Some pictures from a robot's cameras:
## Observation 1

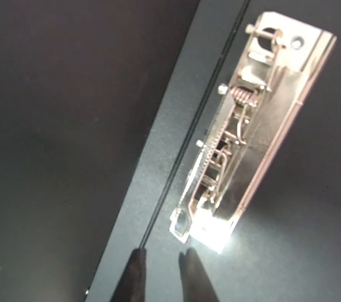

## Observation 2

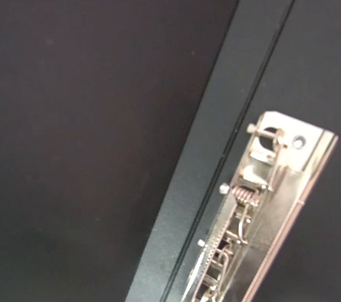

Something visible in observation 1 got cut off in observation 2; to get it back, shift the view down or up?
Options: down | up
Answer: down
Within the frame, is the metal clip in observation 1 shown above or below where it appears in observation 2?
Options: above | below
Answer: above
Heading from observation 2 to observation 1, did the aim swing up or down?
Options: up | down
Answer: down
